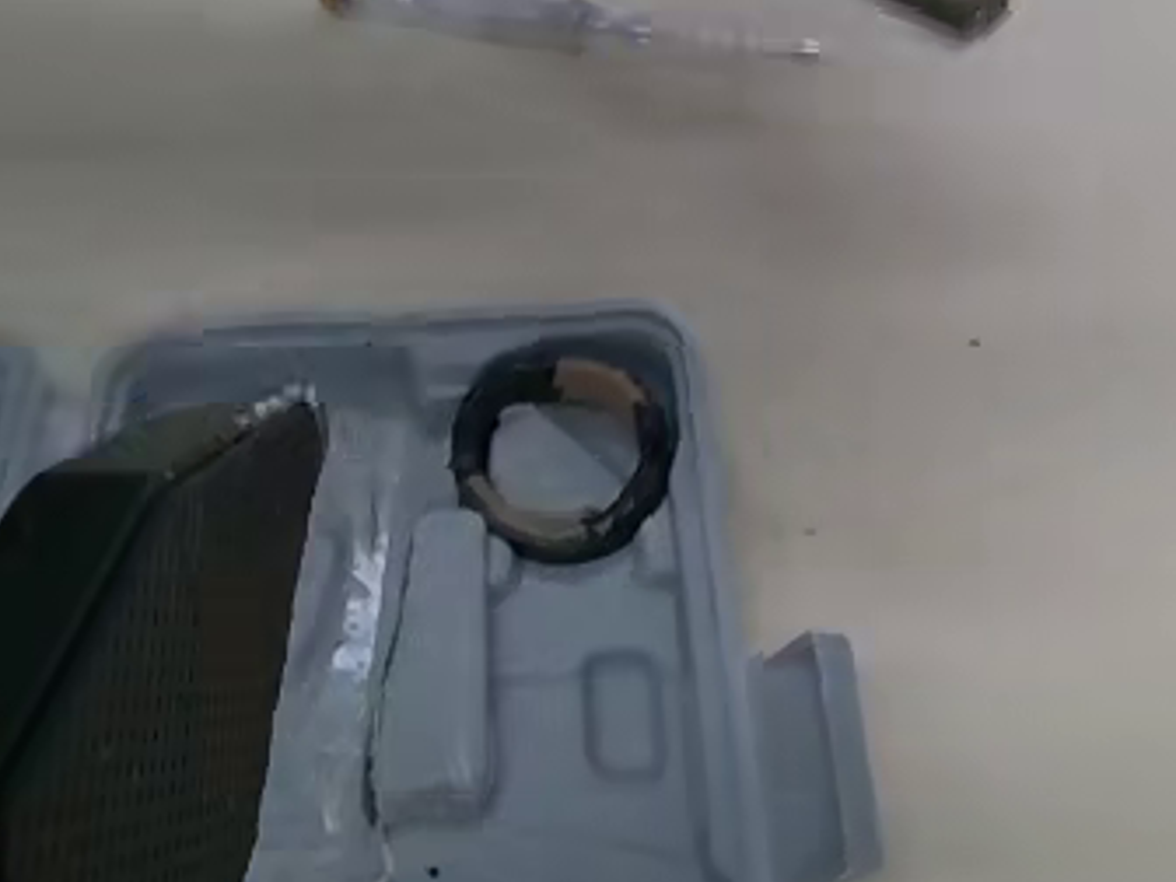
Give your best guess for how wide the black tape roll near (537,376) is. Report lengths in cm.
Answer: 4.6 cm.
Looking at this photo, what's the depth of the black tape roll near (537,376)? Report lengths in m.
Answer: 0.292 m.
